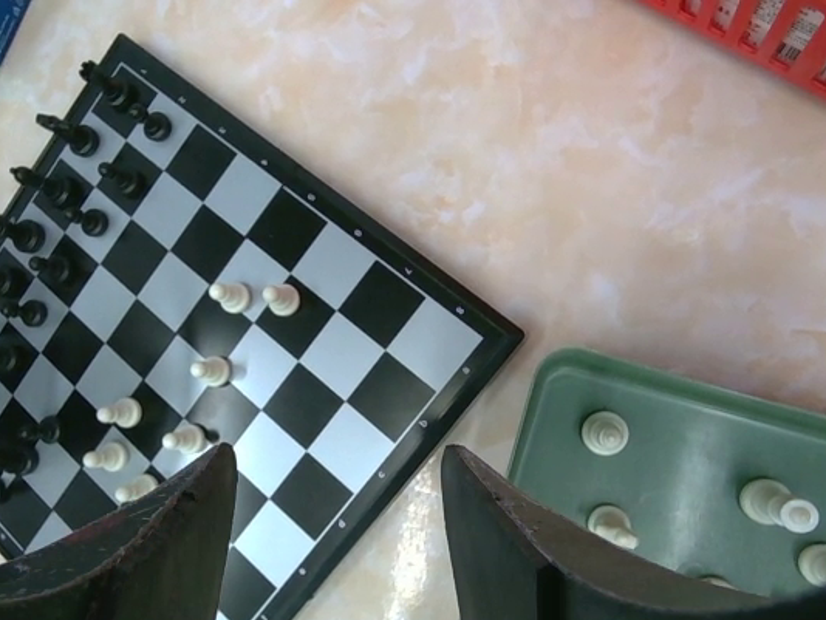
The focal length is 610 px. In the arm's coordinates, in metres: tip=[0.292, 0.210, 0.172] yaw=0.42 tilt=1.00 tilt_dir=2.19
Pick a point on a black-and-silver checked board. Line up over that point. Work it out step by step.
Black-and-silver checked board: at (345, 393)
Going straight down, the gripper lands at: (431, 447)
Error right in the image ≈ -0.041 m
Error up in the image ≈ 0.026 m
Image right, in the arm's axes = (cos(yaw), sin(yaw)) = (cos(0.42), sin(0.42)) = (0.913, 0.408)
Image up, in the arm's axes = (-sin(yaw), cos(yaw)) = (-0.408, 0.913)
Move = error right × image right + error up × image up = -0.041 × (0.913, 0.408) + 0.026 × (-0.408, 0.913) = (-0.048, 0.007) m
Goal = tip + move = (0.292, 0.210) + (-0.048, 0.007) = (0.244, 0.217) m
Length of the move = √((-0.048)² + 0.007²) = 0.049 m
Lined up already (within 0.02 m)? 0.049 ≥ 0.02, so no
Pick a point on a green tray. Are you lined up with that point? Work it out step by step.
Green tray: at (703, 439)
Going straight down, the gripper lands at: (431, 447)
Error right in the image ≈ 0.118 m
Error up in the image ≈ 0.003 m
Image right, in the arm's axes = (cos(yaw), sin(yaw)) = (cos(0.42), sin(0.42)) = (0.913, 0.408)
Image up, in the arm's axes = (-sin(yaw), cos(yaw)) = (-0.408, 0.913)
Move = error right × image right + error up × image up = 0.118 × (0.913, 0.408) + 0.003 × (-0.408, 0.913) = (0.107, 0.051) m
Goal = tip + move = (0.292, 0.210) + (0.107, 0.051) = (0.399, 0.261) m
Length of the move = √(0.107² + 0.051²) = 0.119 m
Lined up (within 0.02 m)? 0.119 ≥ 0.02, so no
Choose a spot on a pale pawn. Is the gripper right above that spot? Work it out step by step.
Pale pawn: at (126, 413)
Going straight down, the gripper lands at: (431, 447)
Error right in the image ≈ -0.160 m
Error up in the image ≈ 0.017 m
Image right, in the arm's axes = (cos(yaw), sin(yaw)) = (cos(0.42), sin(0.42)) = (0.913, 0.408)
Image up, in the arm's axes = (-sin(yaw), cos(yaw)) = (-0.408, 0.913)
Move = error right × image right + error up × image up = -0.160 × (0.913, 0.408) + 0.017 × (-0.408, 0.913) = (-0.153, -0.050) m
Goal = tip + move = (0.292, 0.210) + (-0.153, -0.050) = (0.139, 0.160) m
Length of the move = √((-0.153)² + (-0.050)²) = 0.161 m
Lined up (within 0.02 m)? 0.161 ≥ 0.02, so no
